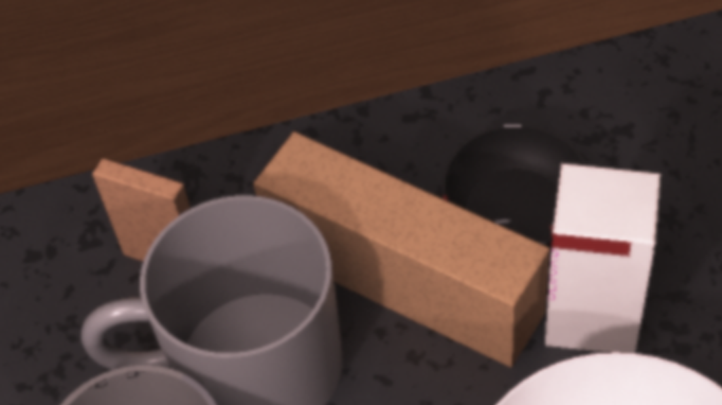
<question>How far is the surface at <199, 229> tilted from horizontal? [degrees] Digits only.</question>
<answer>89</answer>
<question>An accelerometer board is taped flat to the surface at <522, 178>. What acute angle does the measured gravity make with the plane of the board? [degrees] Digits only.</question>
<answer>89</answer>
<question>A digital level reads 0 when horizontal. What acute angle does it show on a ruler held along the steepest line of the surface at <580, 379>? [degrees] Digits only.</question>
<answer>64</answer>
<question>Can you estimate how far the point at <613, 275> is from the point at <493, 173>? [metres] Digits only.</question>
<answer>0.131</answer>
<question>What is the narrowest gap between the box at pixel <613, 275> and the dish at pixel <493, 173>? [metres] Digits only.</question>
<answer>0.008</answer>
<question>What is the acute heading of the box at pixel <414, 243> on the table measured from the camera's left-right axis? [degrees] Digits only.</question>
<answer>32</answer>
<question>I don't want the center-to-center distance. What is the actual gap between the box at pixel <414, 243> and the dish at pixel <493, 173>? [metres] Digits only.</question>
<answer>0.008</answer>
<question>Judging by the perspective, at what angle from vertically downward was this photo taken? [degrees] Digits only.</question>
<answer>35</answer>
